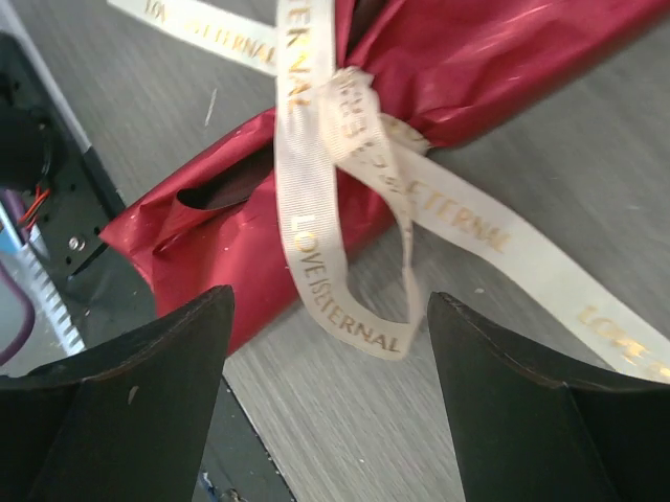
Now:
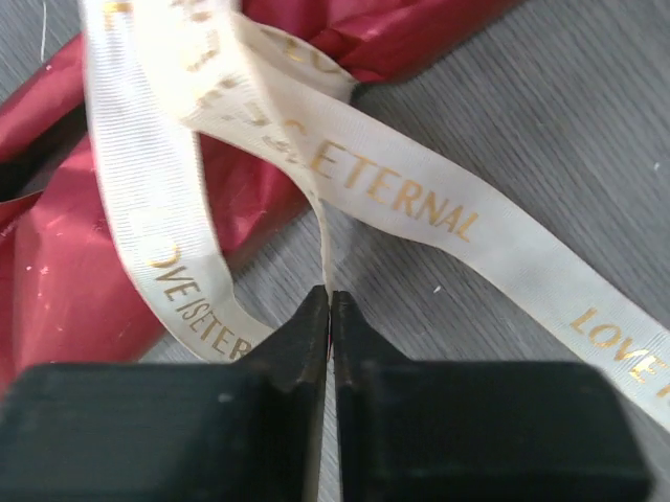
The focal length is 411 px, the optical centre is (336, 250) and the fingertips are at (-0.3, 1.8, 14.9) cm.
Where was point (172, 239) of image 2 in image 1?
[314, 234]
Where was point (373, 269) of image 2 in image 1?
[431, 271]
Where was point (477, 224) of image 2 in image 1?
[509, 241]
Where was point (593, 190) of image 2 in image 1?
[590, 223]
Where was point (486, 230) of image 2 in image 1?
[515, 245]
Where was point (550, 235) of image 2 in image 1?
[560, 251]
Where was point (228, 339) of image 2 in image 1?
[339, 314]
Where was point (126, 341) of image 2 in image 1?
[267, 305]
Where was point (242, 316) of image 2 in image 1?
[349, 298]
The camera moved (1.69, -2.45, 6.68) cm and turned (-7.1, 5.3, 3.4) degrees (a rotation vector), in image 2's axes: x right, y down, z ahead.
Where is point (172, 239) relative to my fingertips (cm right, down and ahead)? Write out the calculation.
In image 1: (314, 234)
Lens distortion: small
Without the rotation = (314, 234) rotated by (7.1, -5.3, -3.4) degrees = (273, 185)
Disparity in x = 273 - 172 = 101 px
Pixels from centre = 273 - 336 = -63 px
Depth = (focal length × move right - pixels from centre × move ahead) / disparity = (411 × 1.69 - (-63) × 6.68) / 101 = (694.59 - (-420.84)) / 101 = 1115.43 / 101 = 11.0 cm
Right of the camera = (x - centre x) × depth / focal length = (172 - 336) × 11.0 / 411 = -4.4 cm
Down from the camera = (y - centre y) × depth / focal length = (239 - 250) × 11.0 / 411 = -0.3 cm
Offset = (right, down, depth) - fingertips = (-4.4, -0.3, 11.0) - (-0.3, 1.8, 14.9) = (-4.1, -2.1, -3.9) cm
Between the fingers? no
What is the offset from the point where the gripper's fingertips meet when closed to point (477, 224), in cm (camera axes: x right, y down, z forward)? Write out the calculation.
In image 1: (509, 241)
Lens distortion: small
Without the rotation = (509, 241) rotated by (7.1, -5.3, -3.4) degrees = (465, 182)
Disparity in y = 182 - 224 = -42 px
Pixels from centre = 182 - 250 = -68 px
Depth = (focal length × move down - pixels from centre × move ahead) / disparity = (411 × (-2.45) - (-68) × 6.68) / (-42) = (-1006.95 - (-454.24)) / (-42) = -552.71 / (-42) = 13.2 cm
Right of the camera = (x - centre x) × depth / focal length = (477 - 336) × 13.2 / 411 = 4.5 cm
Down from the camera = (y - centre y) × depth / focal length = (224 - 250) × 13.2 / 411 = -0.8 cm
Offset = (right, down, depth) - fingertips = (4.5, -0.8, 13.2) - (-0.3, 1.8, 14.9) = (4.8, -2.6, -1.7) cm
Between the fingers? no
